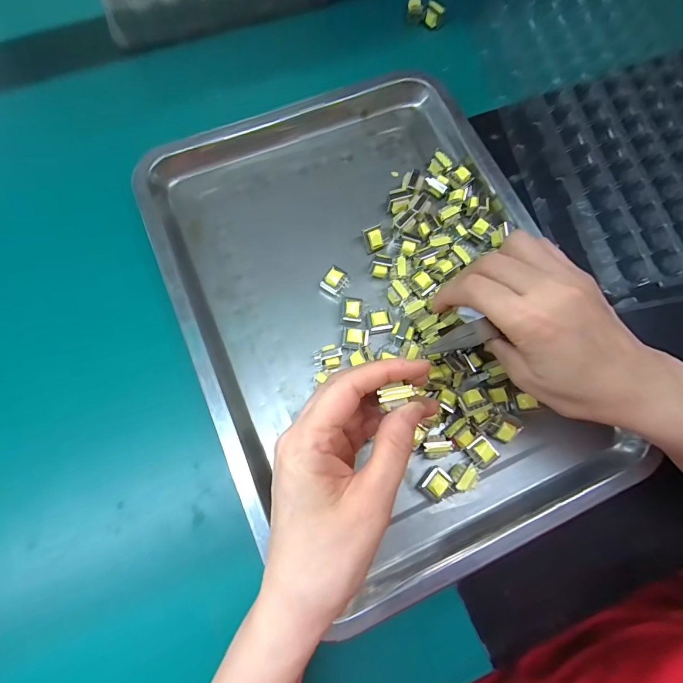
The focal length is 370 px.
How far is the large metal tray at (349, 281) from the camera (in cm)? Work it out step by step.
Edge pixels: (241, 119), (482, 568)
True size ≈ 40.2 cm
Size in pixels = √((482 − 241)² + (568 − 119)²) = 510 px
Depth = focal length × true size / size in pixels = 370 × 40.2 / 510 = 29.2 cm
